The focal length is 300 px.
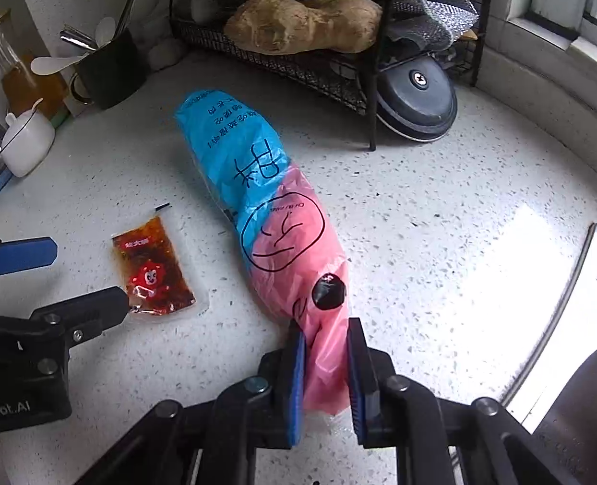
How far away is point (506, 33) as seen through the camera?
0.606 feet

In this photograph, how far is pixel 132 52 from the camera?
317 mm

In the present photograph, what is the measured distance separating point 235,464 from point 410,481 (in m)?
0.033

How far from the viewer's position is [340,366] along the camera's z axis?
95mm

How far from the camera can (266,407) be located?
0.221ft

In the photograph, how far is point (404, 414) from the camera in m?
0.057

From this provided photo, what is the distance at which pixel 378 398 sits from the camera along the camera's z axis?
6.5cm

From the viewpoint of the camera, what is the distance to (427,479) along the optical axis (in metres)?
0.036

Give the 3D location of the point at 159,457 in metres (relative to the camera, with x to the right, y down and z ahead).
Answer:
(-0.031, 0.045, 0.045)

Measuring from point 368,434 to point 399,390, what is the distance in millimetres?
15

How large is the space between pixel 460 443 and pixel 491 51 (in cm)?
34.2

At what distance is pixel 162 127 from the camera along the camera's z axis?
25.0cm

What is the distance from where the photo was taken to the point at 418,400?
60mm

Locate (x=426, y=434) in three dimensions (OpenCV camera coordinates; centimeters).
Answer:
(2.6, 4.0, 4.7)

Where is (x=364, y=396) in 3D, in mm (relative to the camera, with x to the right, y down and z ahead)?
(16, 39, 66)

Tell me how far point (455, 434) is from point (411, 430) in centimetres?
1.6

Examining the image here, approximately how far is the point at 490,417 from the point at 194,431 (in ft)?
0.235
